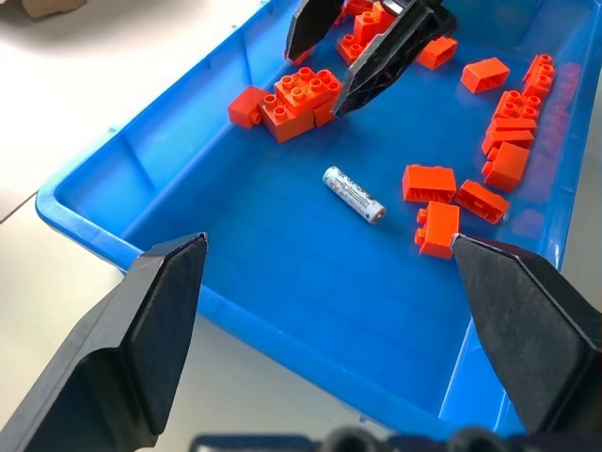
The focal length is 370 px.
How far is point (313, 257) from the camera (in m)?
0.211
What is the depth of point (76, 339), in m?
0.060
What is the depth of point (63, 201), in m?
0.171
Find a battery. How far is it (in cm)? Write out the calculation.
Position in the image: (350, 192)
Endpoints: (325, 171), (381, 219)
Size in pixels = √((381 - 325)² + (219 - 171)²) = 74 px
True size ≈ 4.5 cm
Depth = focal length × true size / size in pixels = 370 × 4.5 / 74 = 22.5 cm
